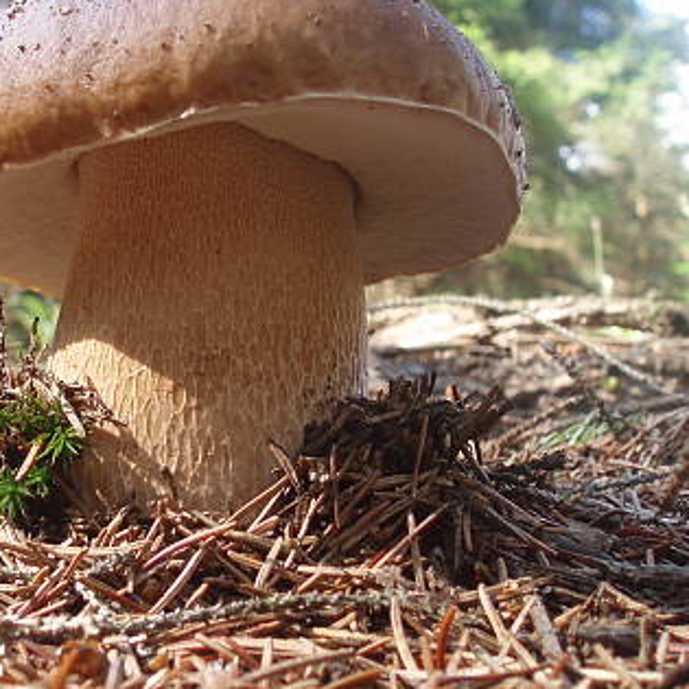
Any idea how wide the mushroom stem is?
6.7 centimeters
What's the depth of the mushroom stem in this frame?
20.2 centimeters
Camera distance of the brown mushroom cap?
16.7 centimeters
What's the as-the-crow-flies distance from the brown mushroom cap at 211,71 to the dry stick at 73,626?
10.1 centimeters
